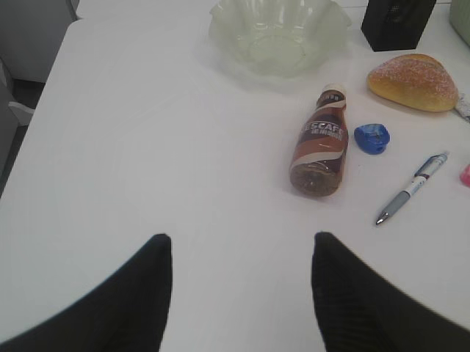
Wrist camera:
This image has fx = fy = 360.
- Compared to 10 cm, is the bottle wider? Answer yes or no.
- no
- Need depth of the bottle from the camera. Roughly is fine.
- 39 cm
